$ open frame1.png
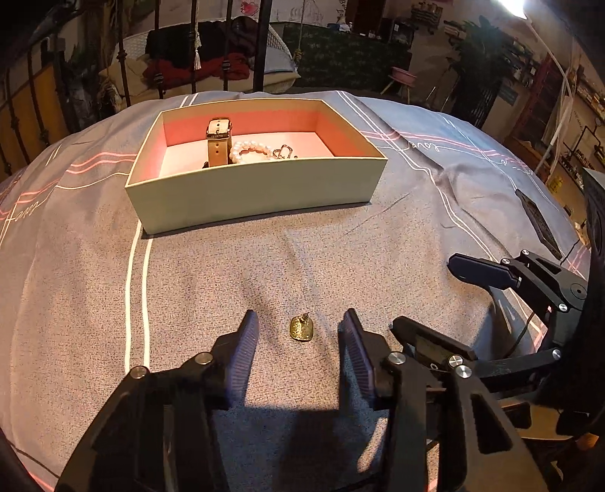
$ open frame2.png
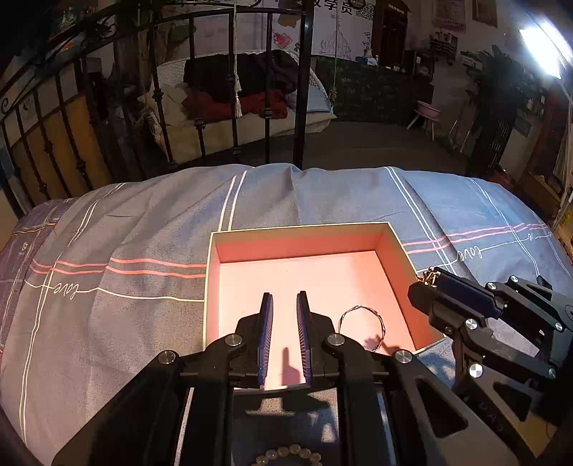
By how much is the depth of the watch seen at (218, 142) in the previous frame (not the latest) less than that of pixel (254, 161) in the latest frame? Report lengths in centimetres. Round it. 116 cm
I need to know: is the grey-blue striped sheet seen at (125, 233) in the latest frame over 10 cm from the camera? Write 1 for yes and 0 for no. 1
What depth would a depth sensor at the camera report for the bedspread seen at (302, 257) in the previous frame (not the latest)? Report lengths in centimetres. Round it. 15 cm
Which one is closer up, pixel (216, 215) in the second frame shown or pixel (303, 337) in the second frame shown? Pixel (303, 337) in the second frame shown
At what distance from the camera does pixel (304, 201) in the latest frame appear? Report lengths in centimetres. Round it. 32 cm
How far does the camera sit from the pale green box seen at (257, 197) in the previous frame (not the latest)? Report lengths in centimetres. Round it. 16 cm
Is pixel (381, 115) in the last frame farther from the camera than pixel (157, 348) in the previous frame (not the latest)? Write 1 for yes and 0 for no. 1
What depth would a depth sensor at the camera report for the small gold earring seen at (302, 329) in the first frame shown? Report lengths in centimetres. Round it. 12 cm
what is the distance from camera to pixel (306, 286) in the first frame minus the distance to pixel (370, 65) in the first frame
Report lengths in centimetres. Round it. -179 cm
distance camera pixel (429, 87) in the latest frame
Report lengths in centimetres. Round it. 194 cm
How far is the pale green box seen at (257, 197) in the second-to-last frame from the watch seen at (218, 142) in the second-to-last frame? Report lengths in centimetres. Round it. 6 cm
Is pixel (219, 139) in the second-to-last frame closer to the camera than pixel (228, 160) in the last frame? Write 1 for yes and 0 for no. 1
